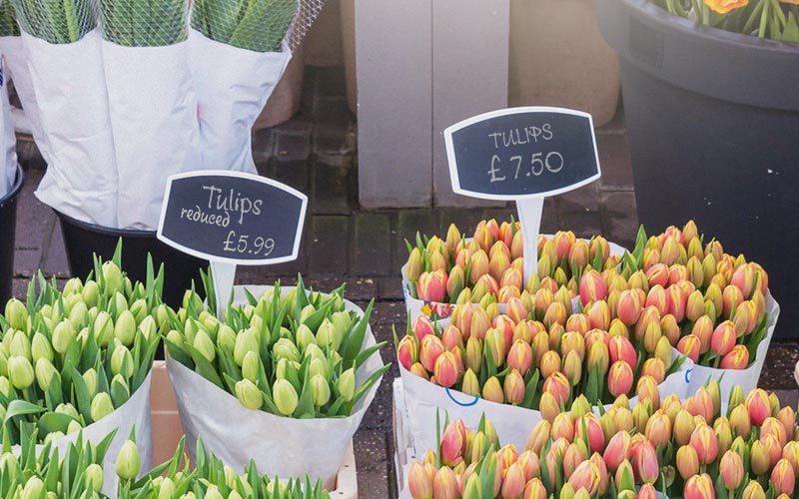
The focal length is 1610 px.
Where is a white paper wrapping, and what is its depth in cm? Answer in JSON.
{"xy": [493, 411], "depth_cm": 202.0}
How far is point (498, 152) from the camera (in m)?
2.269
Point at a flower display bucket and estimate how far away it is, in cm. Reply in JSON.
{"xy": [132, 255], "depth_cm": 265.1}
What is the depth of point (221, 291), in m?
2.227
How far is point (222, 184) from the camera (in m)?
2.216
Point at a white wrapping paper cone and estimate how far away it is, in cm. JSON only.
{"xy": [267, 428], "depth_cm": 201.5}
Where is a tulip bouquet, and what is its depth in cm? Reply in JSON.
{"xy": [275, 377], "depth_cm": 203.7}
